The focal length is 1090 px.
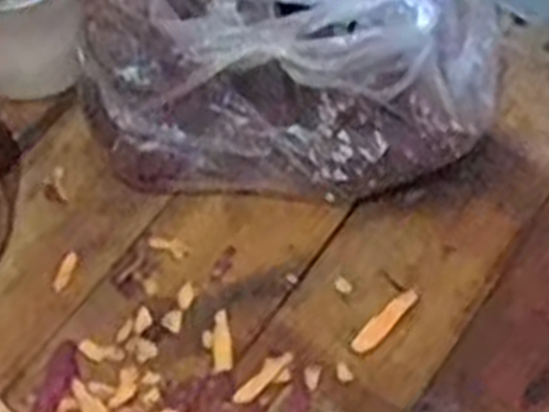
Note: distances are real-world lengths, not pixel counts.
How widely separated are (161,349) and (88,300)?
0.157ft

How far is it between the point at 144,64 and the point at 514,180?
0.222 meters

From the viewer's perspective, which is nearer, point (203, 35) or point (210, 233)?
point (203, 35)

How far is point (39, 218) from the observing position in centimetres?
59.5

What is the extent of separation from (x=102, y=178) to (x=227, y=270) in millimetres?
89

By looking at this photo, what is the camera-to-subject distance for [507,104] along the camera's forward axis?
0.639 meters

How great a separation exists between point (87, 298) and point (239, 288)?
8.0 cm

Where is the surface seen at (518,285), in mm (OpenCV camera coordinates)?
(133, 43, 596)

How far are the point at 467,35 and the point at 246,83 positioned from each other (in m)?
0.135

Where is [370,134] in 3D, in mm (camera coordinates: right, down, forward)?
(52, -38, 580)

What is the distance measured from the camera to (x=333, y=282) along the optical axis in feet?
1.914

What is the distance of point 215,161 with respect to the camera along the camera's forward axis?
0.576 metres

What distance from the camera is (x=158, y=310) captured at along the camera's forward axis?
1.874 ft

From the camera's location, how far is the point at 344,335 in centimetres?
56.9

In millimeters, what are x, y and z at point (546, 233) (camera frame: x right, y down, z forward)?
(151, 15, 607)

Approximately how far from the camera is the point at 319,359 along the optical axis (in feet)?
1.843

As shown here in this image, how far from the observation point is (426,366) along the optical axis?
56.5 cm

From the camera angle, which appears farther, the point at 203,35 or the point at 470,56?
the point at 470,56

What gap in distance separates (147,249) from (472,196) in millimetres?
186

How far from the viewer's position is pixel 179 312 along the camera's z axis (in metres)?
0.571
